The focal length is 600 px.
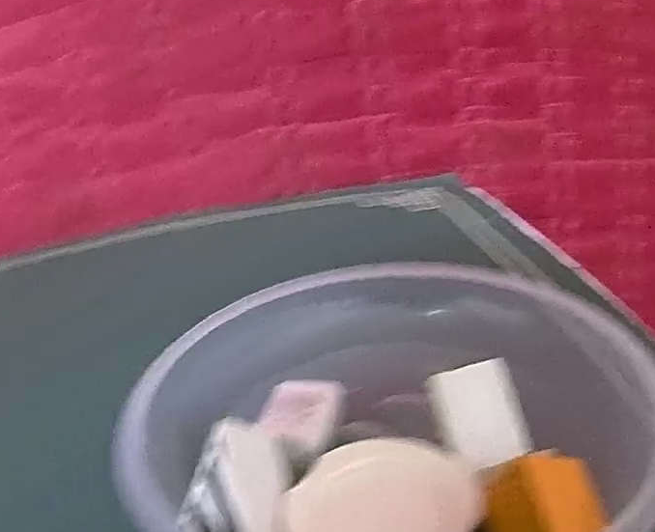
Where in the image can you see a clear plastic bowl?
(594,344)

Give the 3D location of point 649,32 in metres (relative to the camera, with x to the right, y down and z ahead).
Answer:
(0.385, -0.296, 0.598)

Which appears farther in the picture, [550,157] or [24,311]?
[550,157]

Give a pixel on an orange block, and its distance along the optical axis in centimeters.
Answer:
(551,513), 14.7 centimeters

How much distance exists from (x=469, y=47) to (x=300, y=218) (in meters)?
0.266

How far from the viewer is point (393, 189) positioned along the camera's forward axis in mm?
608

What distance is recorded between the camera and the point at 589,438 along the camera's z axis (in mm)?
228

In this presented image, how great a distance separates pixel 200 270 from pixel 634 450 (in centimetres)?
34.5

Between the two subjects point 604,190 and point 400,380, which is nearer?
point 400,380

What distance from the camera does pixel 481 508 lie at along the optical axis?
0.177 m

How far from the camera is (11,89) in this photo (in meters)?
0.551

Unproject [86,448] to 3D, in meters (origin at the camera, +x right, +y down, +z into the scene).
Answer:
(-0.117, 0.086, 0.262)

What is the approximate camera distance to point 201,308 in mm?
396

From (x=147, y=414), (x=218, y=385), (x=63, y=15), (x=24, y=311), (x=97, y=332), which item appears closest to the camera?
(x=147, y=414)

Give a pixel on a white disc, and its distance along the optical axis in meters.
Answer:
(372, 513), 0.182 meters

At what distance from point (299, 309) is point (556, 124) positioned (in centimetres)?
45.4

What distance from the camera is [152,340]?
0.360 m

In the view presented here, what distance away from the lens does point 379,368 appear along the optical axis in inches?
11.61

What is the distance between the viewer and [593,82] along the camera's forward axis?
614 millimetres

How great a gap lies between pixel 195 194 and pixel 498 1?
0.388 m
